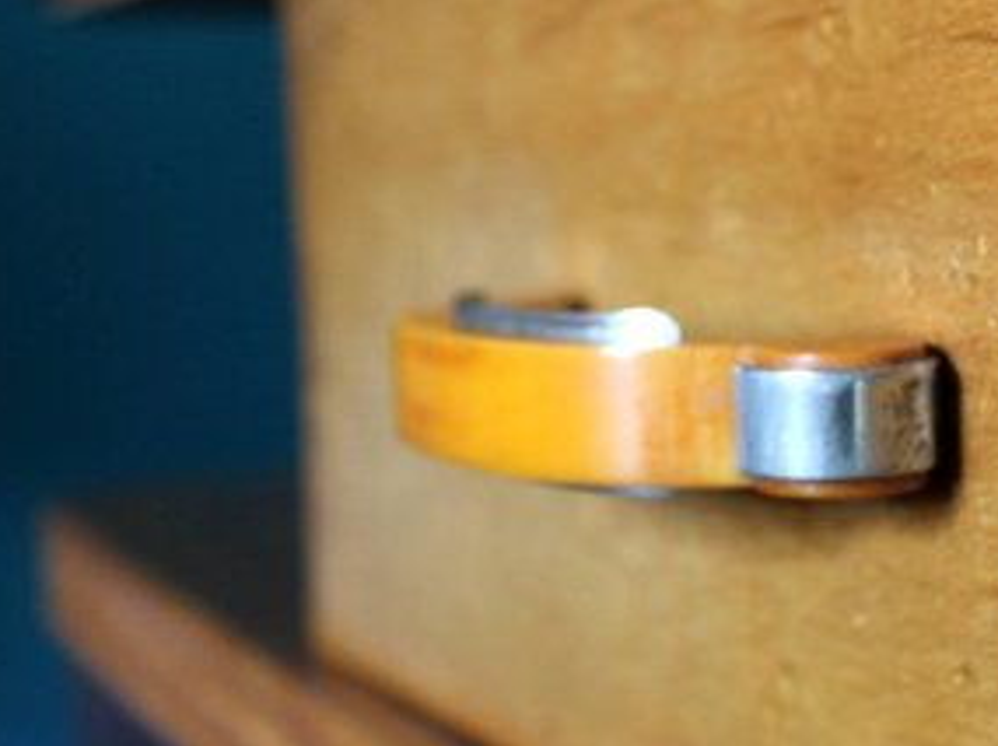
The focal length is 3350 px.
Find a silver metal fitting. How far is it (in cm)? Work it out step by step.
Pixel: (835, 422)
Opposite edges: (740, 425), (933, 418)
Apparent size = √((933 - 740)² + (425 - 418)²) = 193 px
True size ≈ 2.6 cm
Distance from the camera = focal length × true size / apparent size = 3350 × 2.6 / 193 = 45.1 cm
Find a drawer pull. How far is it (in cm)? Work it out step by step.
Pixel: (663, 408)
Opposite edges: (397, 380), (936, 429)
Apparent size = √((936 - 397)² + (429 - 380)²) = 541 px
True size ≈ 7.6 cm
Distance from the camera = focal length × true size / apparent size = 3350 × 7.6 / 541 = 47.1 cm
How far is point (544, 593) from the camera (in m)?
0.564
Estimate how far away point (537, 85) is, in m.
0.550
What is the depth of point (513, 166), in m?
0.564
